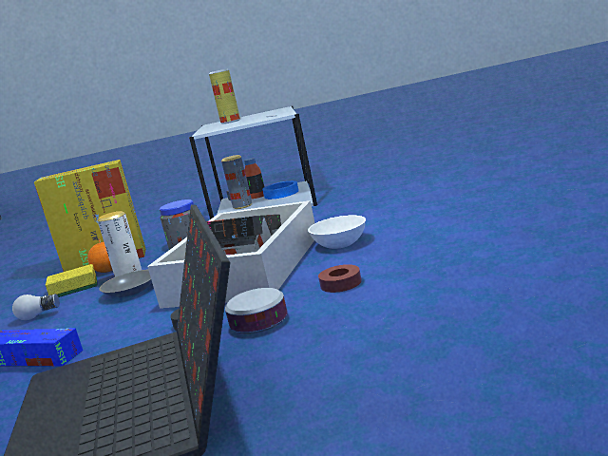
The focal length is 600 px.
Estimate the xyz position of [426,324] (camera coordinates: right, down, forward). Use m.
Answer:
(0.152, 0.120, 0.746)

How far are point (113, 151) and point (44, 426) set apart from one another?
12.491 ft

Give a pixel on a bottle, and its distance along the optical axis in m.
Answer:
[254, 179], 1.637 m

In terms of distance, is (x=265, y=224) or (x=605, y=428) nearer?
(x=605, y=428)

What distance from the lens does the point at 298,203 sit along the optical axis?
1186mm

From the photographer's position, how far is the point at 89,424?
65.5 cm

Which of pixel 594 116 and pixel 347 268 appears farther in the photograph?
pixel 594 116

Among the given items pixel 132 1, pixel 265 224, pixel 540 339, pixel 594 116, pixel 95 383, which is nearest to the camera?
pixel 540 339

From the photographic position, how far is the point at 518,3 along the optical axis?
457.8cm

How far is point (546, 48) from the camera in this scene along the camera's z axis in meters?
4.690

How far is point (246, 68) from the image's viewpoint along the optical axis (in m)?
4.457

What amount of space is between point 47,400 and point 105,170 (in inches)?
25.26

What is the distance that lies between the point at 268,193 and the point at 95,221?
475 millimetres

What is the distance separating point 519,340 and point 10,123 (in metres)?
4.466

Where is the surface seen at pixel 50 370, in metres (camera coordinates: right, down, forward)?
(-0.344, 0.193, 0.817)

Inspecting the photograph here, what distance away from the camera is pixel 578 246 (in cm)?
88.5

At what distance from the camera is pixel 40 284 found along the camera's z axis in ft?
4.228

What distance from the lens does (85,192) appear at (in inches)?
50.15
